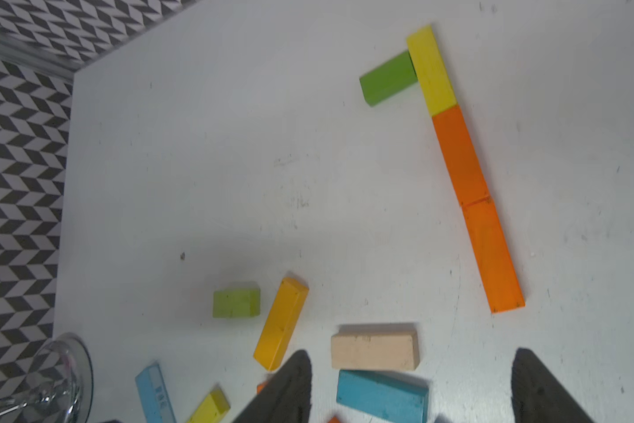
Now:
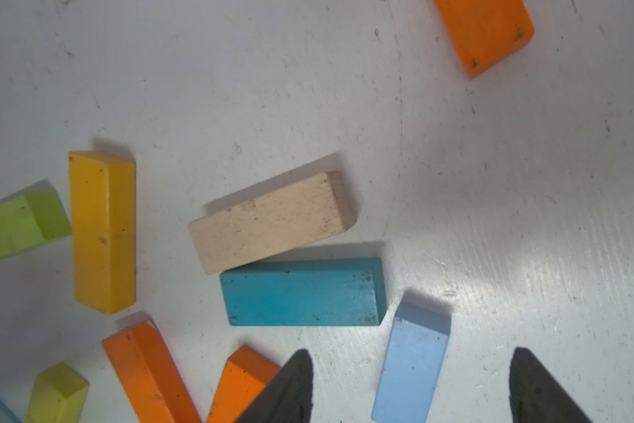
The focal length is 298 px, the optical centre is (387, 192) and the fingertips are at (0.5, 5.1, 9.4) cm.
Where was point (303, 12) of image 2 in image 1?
[416, 249]
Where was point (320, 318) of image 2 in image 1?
[388, 416]
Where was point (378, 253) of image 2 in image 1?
[428, 387]
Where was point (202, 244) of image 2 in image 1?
[335, 350]
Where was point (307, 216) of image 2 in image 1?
[396, 355]
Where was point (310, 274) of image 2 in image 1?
[389, 387]
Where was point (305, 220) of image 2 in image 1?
[395, 357]
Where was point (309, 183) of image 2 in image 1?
[402, 338]
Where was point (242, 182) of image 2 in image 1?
[363, 320]
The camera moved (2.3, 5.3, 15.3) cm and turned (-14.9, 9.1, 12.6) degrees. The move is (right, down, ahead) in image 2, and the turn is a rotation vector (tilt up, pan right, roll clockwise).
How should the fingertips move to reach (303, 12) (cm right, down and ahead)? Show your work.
Match in image 1: (416, 249)
Lens distortion: small, but non-square pixels can throw off triangulation
Depth by eye ~ 13.9 cm
Right of the camera ~ -4.0 cm
Down from the camera ~ -7.9 cm
From the fingertips = (right, down, depth) - fingertips = (-4.0, -7.9, 13.9) - (0.5, 5.1, 9.4) = (-4.5, -13.0, 4.5) cm
Would the fingertips close on that exact spot? no
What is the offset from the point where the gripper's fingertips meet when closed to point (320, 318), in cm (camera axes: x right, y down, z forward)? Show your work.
Match in image 1: (388, 416)
Lens distortion: small, but non-square pixels can throw off triangulation
Depth by eye ~ 15.1 cm
Right of the camera ~ -3.4 cm
Down from the camera ~ 6.0 cm
From the fingertips = (right, down, depth) - fingertips = (-3.4, 6.0, 15.1) - (0.5, 5.1, 9.4) = (-3.9, 0.9, 5.7) cm
Would the fingertips close on that exact spot? no
